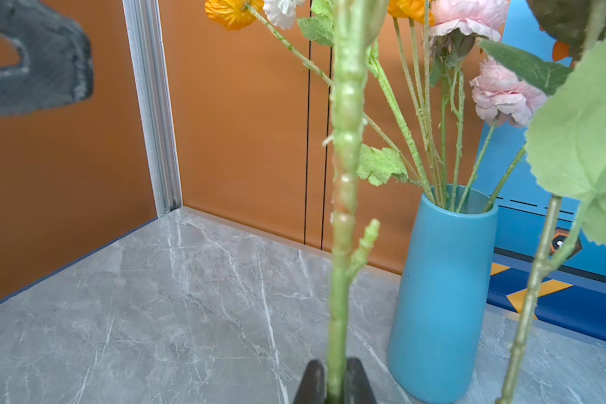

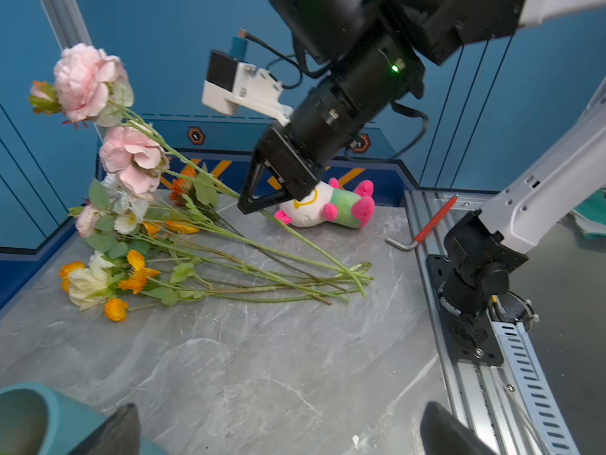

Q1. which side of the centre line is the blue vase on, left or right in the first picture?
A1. right

